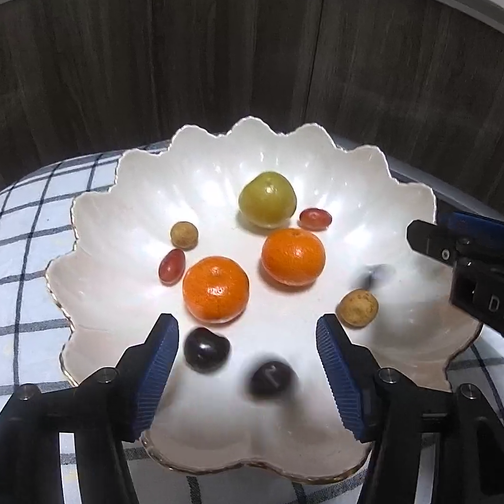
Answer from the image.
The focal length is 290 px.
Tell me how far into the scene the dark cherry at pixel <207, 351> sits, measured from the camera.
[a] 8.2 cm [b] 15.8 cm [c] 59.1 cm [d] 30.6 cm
[b] 15.8 cm
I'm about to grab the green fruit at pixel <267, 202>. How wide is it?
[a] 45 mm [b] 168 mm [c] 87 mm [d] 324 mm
[a] 45 mm
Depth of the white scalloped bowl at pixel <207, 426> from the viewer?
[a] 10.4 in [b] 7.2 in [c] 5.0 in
[c] 5.0 in
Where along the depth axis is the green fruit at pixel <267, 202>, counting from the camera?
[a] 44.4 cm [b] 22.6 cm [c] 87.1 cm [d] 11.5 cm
[b] 22.6 cm
